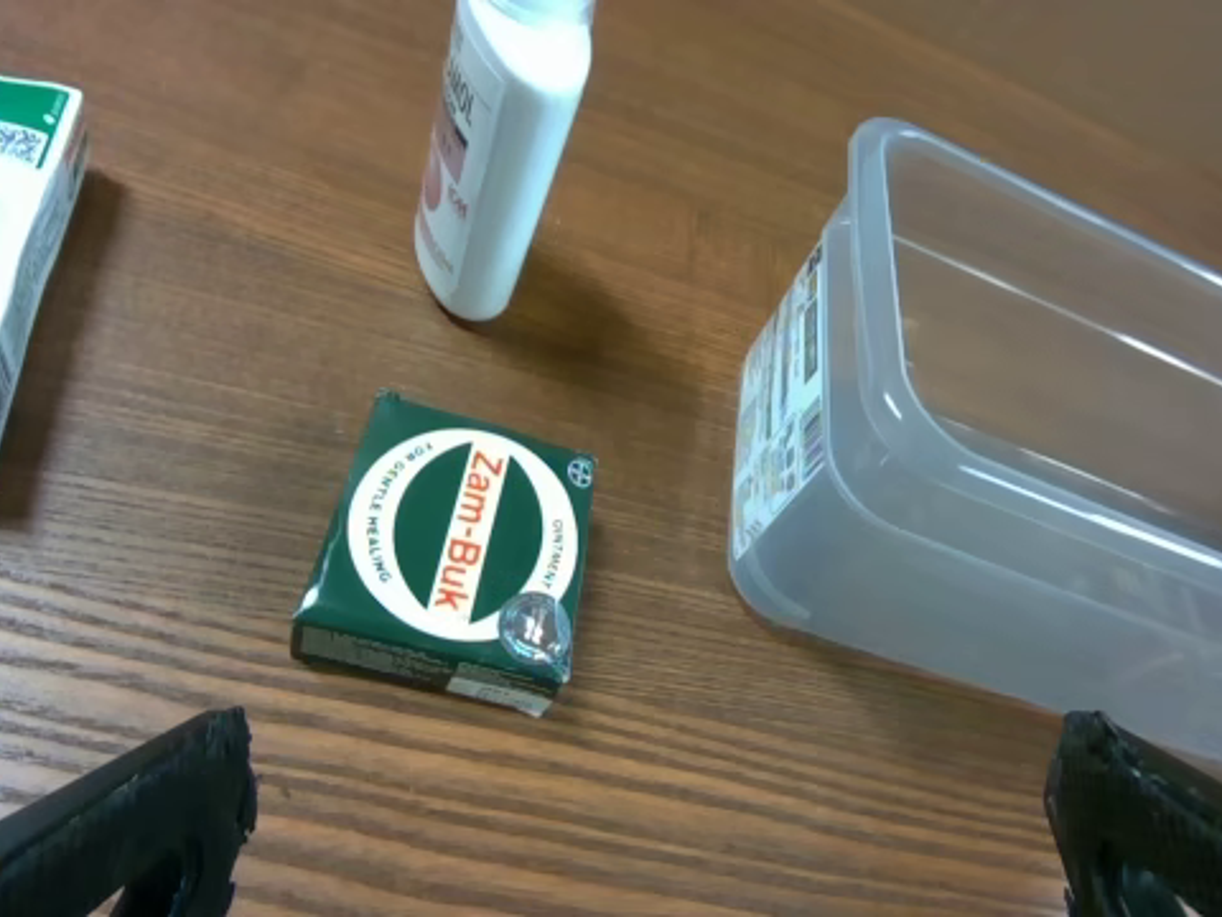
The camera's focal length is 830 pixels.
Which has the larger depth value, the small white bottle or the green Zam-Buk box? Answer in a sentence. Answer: The small white bottle is deeper.
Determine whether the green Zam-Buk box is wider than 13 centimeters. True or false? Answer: false
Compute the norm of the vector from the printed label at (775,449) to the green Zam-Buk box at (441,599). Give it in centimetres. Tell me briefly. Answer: ~9.8 centimeters
